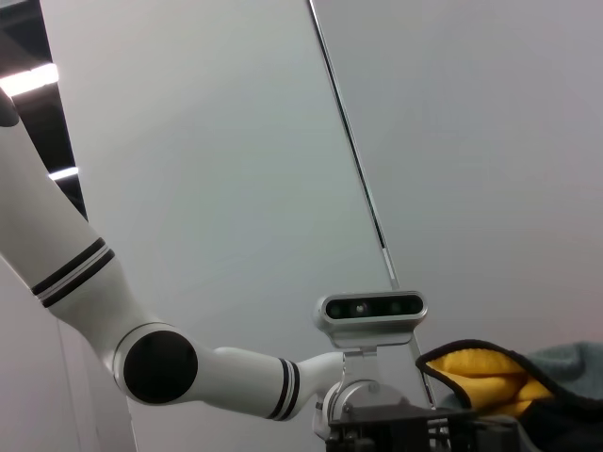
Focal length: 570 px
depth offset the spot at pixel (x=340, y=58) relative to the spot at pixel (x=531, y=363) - 0.239 m
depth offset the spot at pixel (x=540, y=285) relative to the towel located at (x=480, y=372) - 0.173 m
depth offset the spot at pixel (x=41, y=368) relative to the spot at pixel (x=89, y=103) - 0.319 m
